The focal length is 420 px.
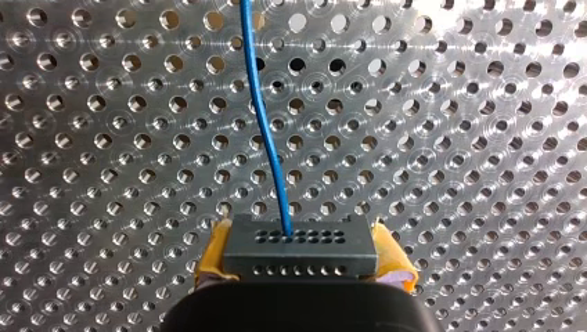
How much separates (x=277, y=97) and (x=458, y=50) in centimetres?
9.3

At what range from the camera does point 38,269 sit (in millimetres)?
249

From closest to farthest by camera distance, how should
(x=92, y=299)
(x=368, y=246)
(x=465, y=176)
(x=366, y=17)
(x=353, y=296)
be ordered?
(x=353, y=296) < (x=368, y=246) < (x=366, y=17) < (x=465, y=176) < (x=92, y=299)

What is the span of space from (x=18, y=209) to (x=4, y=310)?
7.7 cm

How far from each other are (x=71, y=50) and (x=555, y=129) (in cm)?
25.2

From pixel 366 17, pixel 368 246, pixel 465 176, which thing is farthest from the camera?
pixel 465 176

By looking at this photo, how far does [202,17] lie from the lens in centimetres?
19.5

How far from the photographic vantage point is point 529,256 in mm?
264

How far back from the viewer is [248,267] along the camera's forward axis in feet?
0.342

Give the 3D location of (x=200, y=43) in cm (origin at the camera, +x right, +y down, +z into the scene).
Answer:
(-4.6, -6.5, 20.2)

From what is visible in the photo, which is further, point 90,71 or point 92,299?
point 92,299

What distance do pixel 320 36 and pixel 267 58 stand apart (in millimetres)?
28

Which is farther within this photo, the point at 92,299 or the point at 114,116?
the point at 92,299

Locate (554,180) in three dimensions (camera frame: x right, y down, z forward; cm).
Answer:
(14.9, 0.2, 24.0)

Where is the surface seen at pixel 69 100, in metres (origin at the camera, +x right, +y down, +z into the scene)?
(-0.112, -0.039, 0.209)

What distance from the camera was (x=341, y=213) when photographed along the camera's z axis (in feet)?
0.799

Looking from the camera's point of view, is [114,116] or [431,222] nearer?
[114,116]

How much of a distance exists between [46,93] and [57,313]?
0.466 feet

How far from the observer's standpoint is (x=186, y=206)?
0.785 feet

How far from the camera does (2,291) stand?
0.254 m

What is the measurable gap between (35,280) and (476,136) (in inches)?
10.64

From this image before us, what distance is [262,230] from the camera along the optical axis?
4.40 inches

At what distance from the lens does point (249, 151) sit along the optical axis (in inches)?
8.82
